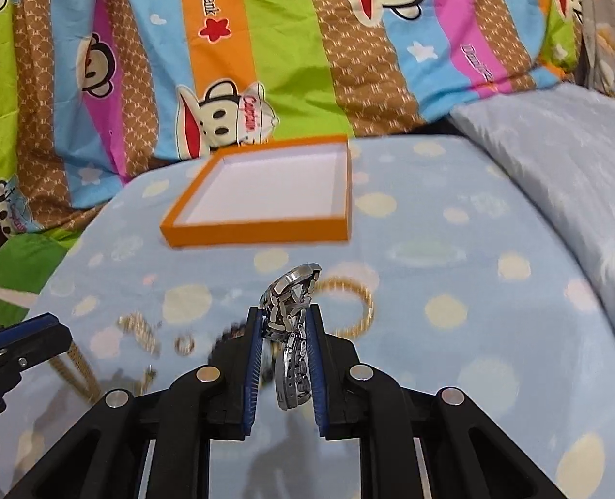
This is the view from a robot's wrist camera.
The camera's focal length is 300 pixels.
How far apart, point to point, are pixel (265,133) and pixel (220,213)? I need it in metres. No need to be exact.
0.26 m
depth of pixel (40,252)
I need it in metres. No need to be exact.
0.45 m
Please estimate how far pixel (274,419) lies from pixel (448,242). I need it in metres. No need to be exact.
0.22 m
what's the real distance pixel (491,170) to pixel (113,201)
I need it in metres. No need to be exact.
0.63 m
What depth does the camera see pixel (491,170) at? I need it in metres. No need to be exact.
0.35 m
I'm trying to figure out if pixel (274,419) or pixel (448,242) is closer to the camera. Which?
pixel (274,419)
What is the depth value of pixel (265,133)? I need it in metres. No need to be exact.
0.55 m
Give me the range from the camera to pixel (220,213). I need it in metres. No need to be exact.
0.36 m
